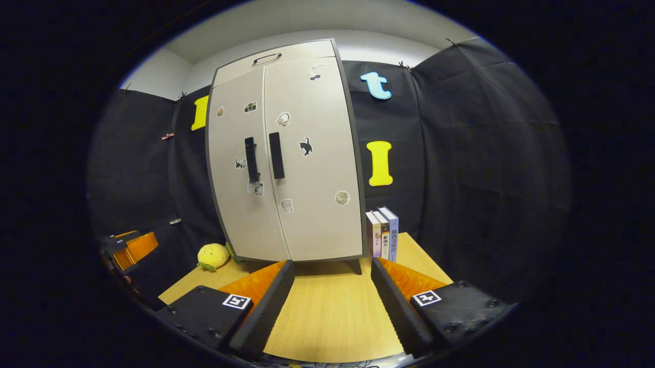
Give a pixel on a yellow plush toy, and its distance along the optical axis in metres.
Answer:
(212, 255), 0.602 metres

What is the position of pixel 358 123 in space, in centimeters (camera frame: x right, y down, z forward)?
(18.3, -43.2, 89.3)

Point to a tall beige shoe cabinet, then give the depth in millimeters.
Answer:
[287,153], 447 millimeters

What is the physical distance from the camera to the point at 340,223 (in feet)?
1.63

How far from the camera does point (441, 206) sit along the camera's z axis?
85.1 cm

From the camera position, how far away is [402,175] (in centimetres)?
97.4

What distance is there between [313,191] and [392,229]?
0.33 metres

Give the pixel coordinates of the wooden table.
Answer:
(332, 317)

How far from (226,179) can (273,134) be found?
0.23 metres

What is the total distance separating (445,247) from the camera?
0.79 m

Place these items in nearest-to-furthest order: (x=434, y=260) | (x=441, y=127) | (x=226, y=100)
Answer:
(x=226, y=100)
(x=441, y=127)
(x=434, y=260)

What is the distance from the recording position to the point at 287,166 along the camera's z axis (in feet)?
1.49

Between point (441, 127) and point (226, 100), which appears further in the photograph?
point (441, 127)

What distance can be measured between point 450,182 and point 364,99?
2.557ft

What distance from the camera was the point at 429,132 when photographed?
870 millimetres

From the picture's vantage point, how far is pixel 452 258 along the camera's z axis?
0.72 m

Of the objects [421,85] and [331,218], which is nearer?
[331,218]

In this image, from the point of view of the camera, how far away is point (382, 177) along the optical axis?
0.96 m

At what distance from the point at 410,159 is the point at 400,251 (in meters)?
0.66

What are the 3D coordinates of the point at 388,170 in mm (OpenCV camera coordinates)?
(374, -122, 957)
